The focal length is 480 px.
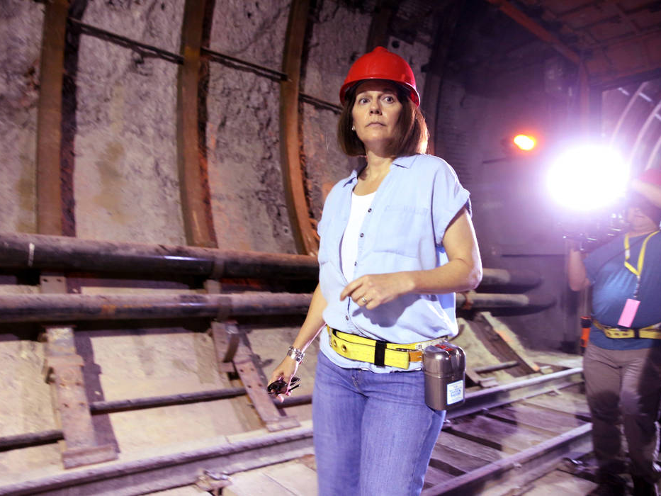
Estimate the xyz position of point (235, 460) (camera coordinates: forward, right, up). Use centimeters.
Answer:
(268, -53, -119)

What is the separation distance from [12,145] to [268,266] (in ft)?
6.68

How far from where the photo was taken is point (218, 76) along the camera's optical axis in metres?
4.64

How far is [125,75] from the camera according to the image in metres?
4.05

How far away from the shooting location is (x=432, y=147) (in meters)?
6.43

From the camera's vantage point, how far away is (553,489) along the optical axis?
2.90m

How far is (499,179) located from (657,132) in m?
3.49

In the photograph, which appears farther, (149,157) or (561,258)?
(561,258)

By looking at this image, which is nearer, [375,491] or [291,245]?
[375,491]

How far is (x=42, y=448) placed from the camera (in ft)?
7.98

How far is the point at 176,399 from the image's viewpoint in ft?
9.67

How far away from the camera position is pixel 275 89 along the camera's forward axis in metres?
5.08

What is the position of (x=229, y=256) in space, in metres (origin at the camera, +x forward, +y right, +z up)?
(3.73, -0.79, -0.06)

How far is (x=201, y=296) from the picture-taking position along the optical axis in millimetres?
3427

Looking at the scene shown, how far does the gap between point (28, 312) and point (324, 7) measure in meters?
4.32

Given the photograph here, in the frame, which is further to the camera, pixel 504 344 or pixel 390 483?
pixel 504 344

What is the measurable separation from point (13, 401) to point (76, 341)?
51 centimetres

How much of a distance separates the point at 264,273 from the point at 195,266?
604 mm

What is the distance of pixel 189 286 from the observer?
12.5 ft

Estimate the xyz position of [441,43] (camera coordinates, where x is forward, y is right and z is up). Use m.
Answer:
(6.38, 1.47, 2.71)

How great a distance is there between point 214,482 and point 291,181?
3.08 metres

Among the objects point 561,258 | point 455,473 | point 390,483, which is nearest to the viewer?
point 390,483

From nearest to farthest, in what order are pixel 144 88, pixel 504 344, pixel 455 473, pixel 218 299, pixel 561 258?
pixel 455 473, pixel 218 299, pixel 144 88, pixel 504 344, pixel 561 258
